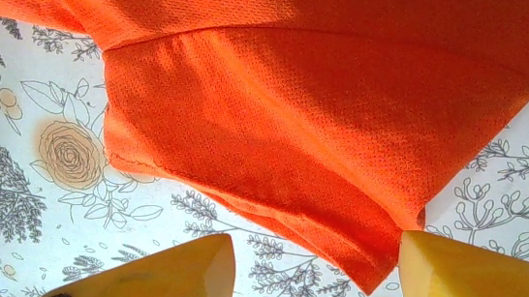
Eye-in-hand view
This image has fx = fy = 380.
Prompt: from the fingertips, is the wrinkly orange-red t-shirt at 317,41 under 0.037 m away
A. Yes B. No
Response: B.

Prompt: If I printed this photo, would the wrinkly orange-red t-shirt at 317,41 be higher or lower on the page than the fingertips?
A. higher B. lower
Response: A.

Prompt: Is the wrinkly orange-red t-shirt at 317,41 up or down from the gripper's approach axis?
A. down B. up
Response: B.

